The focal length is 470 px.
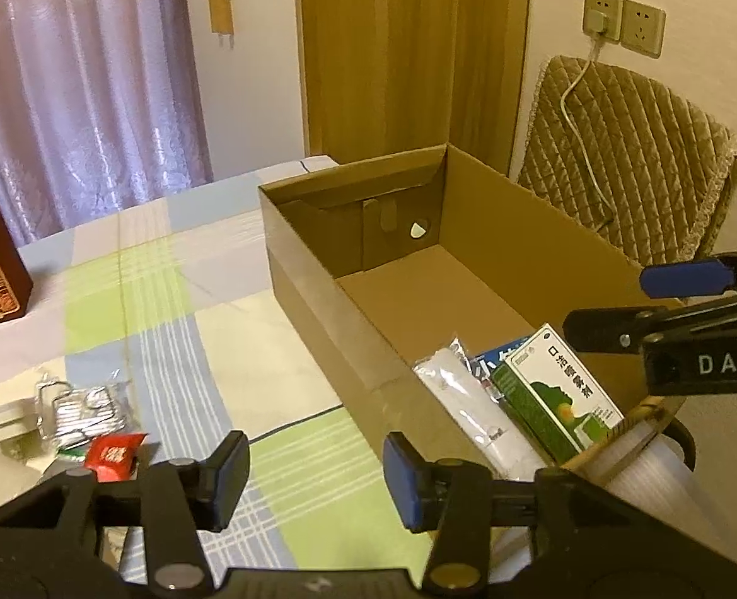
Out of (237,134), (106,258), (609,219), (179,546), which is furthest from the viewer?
(237,134)

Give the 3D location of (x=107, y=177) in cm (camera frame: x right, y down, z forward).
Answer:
(-81.6, -40.2, 129.8)

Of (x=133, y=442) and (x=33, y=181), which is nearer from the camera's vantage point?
(x=133, y=442)

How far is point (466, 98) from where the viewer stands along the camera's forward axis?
0.836m

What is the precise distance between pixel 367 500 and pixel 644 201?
65.7 centimetres

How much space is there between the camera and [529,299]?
1.444 feet

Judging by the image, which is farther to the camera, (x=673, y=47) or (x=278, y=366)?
(x=673, y=47)

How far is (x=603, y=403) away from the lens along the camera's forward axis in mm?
315

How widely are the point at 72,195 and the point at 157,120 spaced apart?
36.6 centimetres

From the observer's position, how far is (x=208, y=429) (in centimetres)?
34.8

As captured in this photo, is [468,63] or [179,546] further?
[468,63]

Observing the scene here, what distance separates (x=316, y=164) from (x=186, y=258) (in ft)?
0.929

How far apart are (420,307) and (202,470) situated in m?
0.378

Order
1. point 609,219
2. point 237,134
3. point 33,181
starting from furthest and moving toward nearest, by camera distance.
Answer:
point 33,181 → point 237,134 → point 609,219

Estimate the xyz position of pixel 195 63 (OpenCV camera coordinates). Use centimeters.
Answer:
(-48.7, -70.2, 119.1)

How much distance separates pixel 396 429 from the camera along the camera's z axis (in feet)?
0.908

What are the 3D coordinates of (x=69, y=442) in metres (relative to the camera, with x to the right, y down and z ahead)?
(-0.243, 0.116, 0.317)

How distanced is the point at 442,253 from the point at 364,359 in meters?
0.276

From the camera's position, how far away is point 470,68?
80.1 cm

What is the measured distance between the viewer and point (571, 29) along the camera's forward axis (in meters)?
0.723

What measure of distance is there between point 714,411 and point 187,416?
0.863m

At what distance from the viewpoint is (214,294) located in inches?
18.67

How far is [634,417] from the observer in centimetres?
21.2
